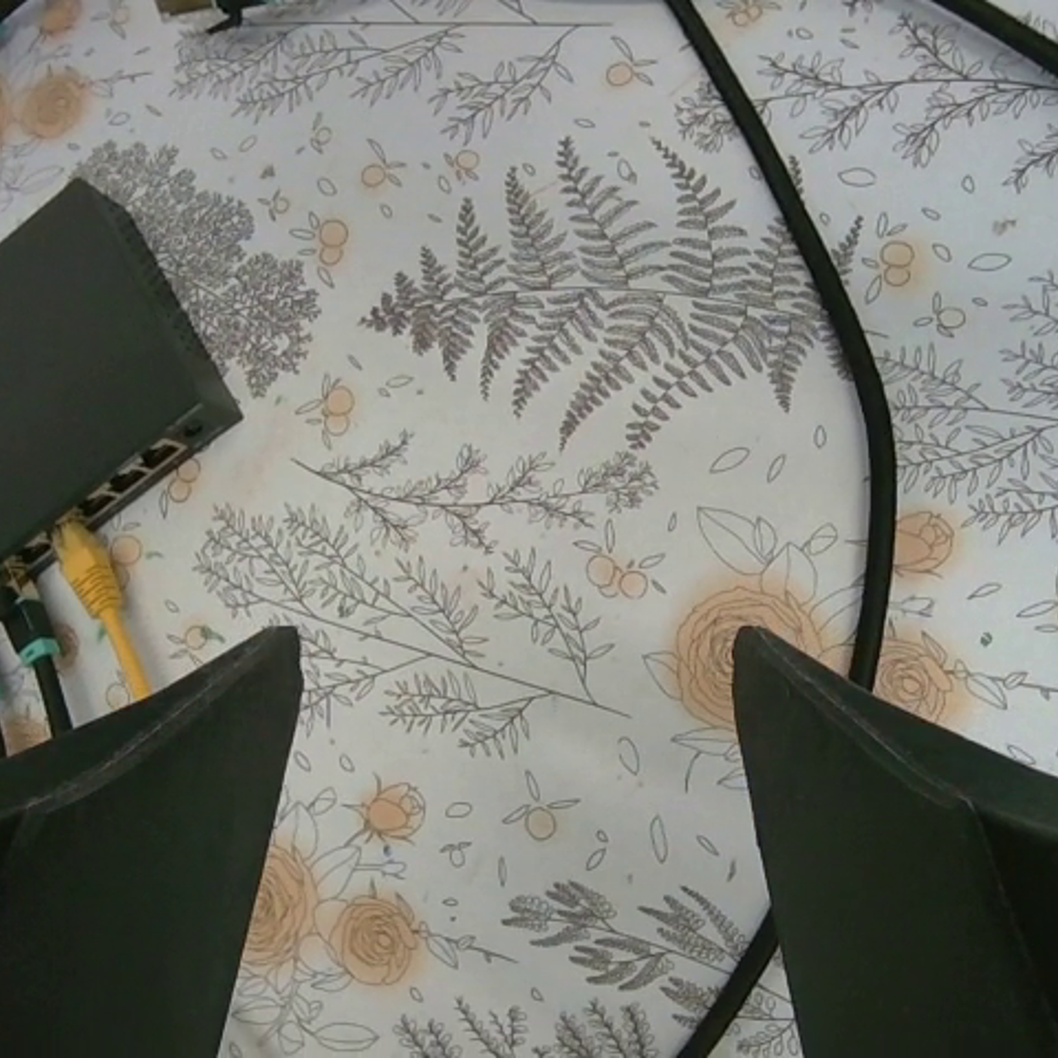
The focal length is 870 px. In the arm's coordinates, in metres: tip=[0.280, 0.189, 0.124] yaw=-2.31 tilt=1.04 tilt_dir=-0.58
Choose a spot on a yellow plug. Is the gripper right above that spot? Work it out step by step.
Yellow plug: at (84, 560)
Spot straight below the gripper: (620, 658)
Gap right in the image ≈ -0.177 m
Gap up in the image ≈ 0.032 m
Image right, in the arm's axes = (cos(yaw), sin(yaw)) = (cos(-2.31), sin(-2.31)) = (-0.674, -0.739)
Image up, in the arm's axes = (-sin(yaw), cos(yaw)) = (0.739, -0.674)
Move = gap right · image right + gap up · image up = -0.177 · (-0.674, -0.739) + 0.032 · (0.739, -0.674) = (0.143, 0.109) m
Target = tip + move = (0.280, 0.189) + (0.143, 0.109) = (0.423, 0.298) m
Length of the move = √(0.143² + 0.109²) = 0.180 m
Lined up (within 0.02 m)? 0.180 ≥ 0.02, so no
